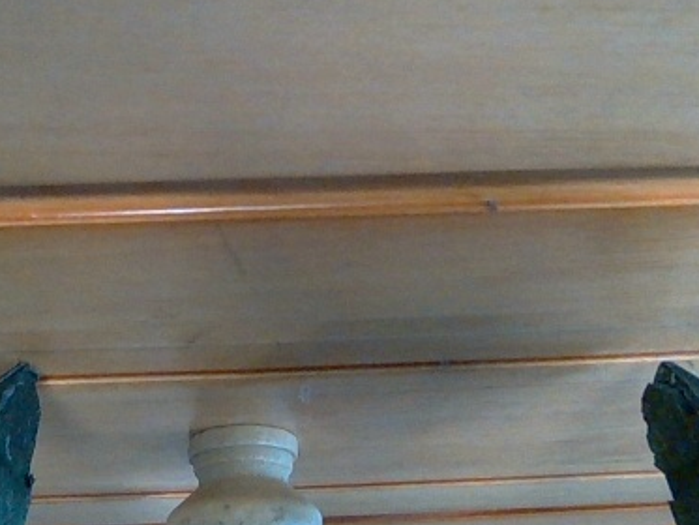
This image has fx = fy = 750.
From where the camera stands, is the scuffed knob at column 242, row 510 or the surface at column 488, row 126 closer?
The surface at column 488, row 126
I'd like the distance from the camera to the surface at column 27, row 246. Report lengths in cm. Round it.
7 cm
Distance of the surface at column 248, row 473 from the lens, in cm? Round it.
12 cm
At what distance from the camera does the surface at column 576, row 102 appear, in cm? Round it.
6 cm
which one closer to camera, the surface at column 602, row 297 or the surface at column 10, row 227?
The surface at column 10, row 227
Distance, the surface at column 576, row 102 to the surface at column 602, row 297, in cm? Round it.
3 cm
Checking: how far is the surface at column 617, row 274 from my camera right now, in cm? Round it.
9 cm
